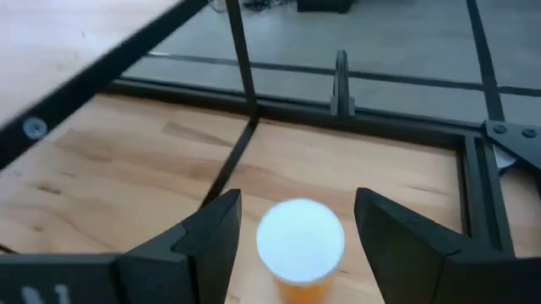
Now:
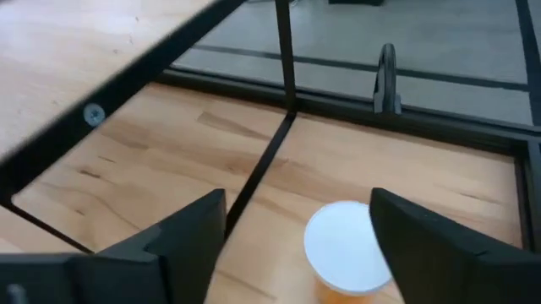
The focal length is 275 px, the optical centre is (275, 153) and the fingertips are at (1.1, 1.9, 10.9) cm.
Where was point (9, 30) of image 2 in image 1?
out of view
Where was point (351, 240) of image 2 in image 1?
[301, 235]
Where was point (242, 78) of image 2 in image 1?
[204, 87]
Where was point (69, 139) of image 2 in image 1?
[11, 154]
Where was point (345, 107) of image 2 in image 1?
[304, 112]
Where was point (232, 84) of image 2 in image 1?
[195, 94]
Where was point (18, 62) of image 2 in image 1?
out of view
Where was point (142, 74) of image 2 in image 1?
[88, 88]
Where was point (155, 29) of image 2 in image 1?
[101, 44]
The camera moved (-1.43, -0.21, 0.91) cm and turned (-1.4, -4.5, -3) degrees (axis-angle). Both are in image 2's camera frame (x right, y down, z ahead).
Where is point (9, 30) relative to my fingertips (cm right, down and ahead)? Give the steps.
Same point in image 1: out of view, so can't triangulate
Depth by eye ≈ 14.6 cm
Right of the camera ≈ -14.3 cm
Down from the camera ≈ -6.6 cm
Offset = (right, down, depth) − fingertips = (-14.3, -6.6, 14.6) − (1.1, 1.9, 10.9) = (-15.4, -8.5, 3.7) cm
Between the fingers? no
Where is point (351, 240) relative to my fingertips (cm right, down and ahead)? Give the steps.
Same point in image 1: (301, 235)
Lens distortion: small
Corrected for the turn = (301, 235) rotated by (1.4, 4.5, 3) degrees = (319, 230)
Shift in x = 319 − 351 = -32 px
Pixels from centre = 319 − 275 = 44 px
Depth = (focal length × move right − pixels from centre × move ahead) ÷ shift = (275 × (-1.43) − 44 × 0.91) ÷ (-32) = (-393.25 − 40.04) ÷ (-32) = -433.29 ÷ (-32) = 13.5 cm
Right of the camera = (x − centre x) × depth ÷ focal length = (351 − 275) × 13.5 ÷ 275 = 3.7 cm
Down from the camera = (y − centre y) × depth ÷ focal length = (240 − 153) × 13.5 ÷ 275 = 4.3 cm
Offset = (right, down, depth) − fingertips = (3.7, 4.3, 13.5) − (1.1, 1.9, 10.9) = (2.6, 2.4, 2.6) cm
Between the fingers? no
